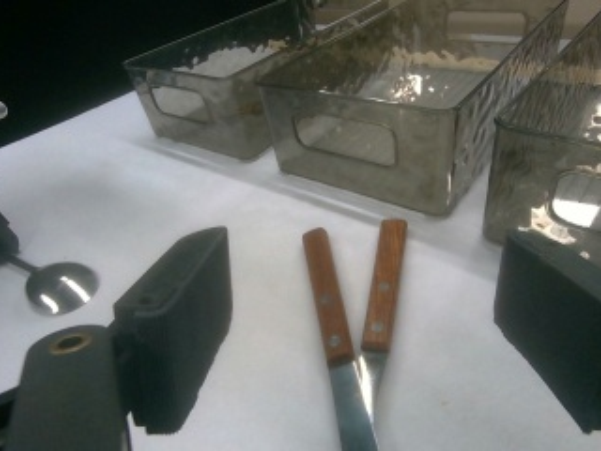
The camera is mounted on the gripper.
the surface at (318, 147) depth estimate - 31.0 cm
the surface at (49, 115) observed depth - 58.0 cm
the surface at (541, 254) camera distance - 8.3 cm
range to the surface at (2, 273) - 30.6 cm
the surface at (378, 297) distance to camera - 20.9 cm
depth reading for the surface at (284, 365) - 20.4 cm
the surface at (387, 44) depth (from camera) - 44.7 cm
